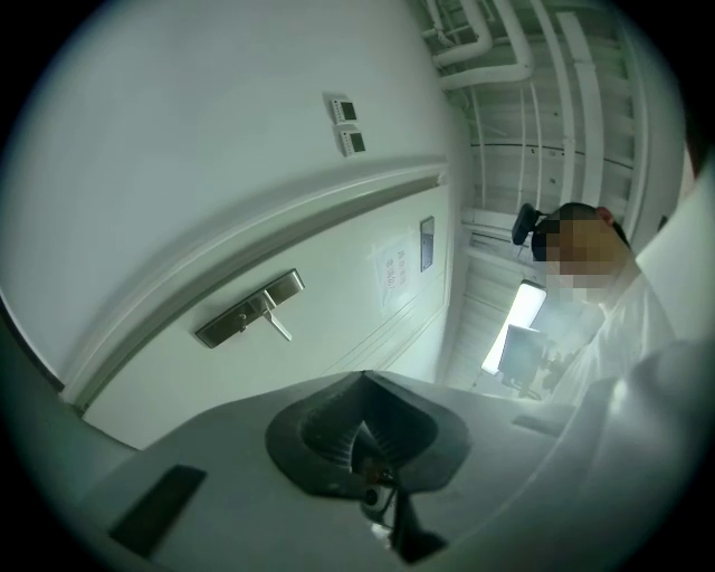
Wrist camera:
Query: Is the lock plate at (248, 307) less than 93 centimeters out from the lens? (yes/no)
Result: Yes.
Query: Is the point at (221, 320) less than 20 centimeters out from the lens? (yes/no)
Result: No.
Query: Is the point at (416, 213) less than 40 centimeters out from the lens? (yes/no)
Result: No.
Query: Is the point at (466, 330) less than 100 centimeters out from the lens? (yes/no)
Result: No.
